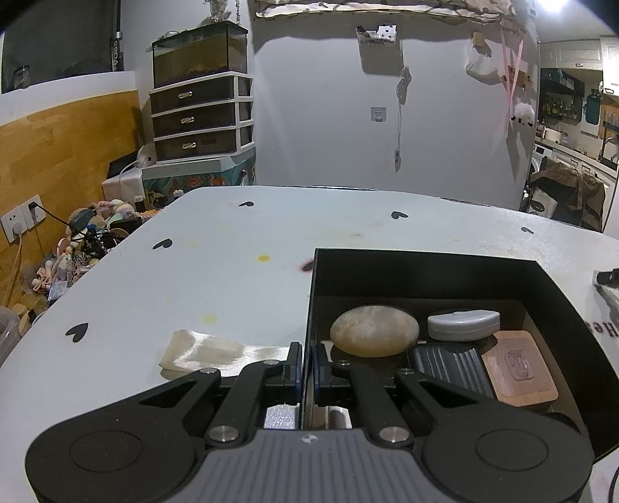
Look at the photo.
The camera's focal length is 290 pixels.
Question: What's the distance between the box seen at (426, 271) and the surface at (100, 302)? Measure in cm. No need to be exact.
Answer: 32 centimeters

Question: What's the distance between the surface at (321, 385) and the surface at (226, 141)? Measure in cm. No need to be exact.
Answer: 92 centimeters

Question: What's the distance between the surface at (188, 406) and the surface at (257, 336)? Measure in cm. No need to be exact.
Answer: 16 centimeters

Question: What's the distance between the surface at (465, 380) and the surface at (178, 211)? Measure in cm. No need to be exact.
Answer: 49 centimeters

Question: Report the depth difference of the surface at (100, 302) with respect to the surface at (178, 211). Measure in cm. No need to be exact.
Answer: -20 centimeters

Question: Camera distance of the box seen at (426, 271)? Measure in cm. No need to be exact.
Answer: 21 centimeters

